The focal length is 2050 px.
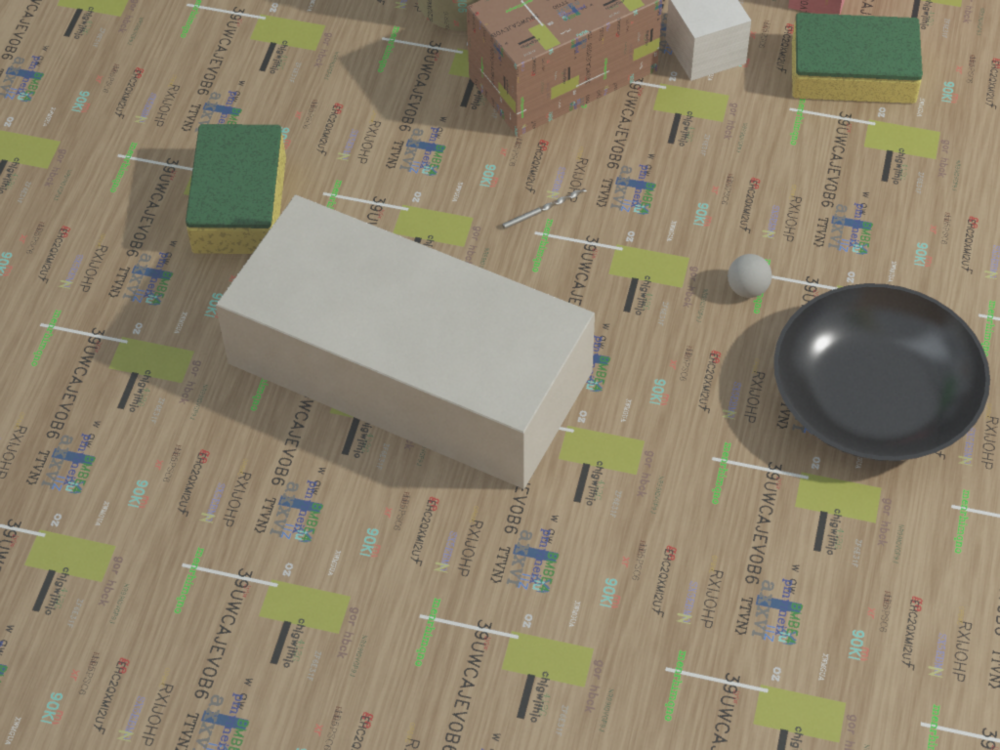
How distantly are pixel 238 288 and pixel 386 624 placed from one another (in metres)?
0.241

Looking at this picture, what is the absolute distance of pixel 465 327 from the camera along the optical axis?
51.60 inches

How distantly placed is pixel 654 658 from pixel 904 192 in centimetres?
41.3

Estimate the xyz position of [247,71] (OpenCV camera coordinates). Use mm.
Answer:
(-189, -226, 1530)

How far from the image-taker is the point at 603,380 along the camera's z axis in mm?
1369

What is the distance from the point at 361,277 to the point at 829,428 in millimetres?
320

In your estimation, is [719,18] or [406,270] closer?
[406,270]

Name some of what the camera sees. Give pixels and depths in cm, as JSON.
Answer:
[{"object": "cube", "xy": [707, 35], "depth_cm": 148.5}]

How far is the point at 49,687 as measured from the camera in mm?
1246

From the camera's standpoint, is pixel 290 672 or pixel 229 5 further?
pixel 229 5

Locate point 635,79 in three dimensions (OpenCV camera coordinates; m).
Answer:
(0.100, -0.219, 1.517)

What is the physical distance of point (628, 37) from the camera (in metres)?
1.475

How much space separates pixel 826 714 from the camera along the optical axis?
1230 mm

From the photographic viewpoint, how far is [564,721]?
4.033 feet

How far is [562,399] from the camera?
1.324 m

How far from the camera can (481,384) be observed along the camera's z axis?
1286 millimetres

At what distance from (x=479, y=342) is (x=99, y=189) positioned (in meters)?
0.338

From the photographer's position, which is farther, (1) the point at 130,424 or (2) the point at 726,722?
(1) the point at 130,424
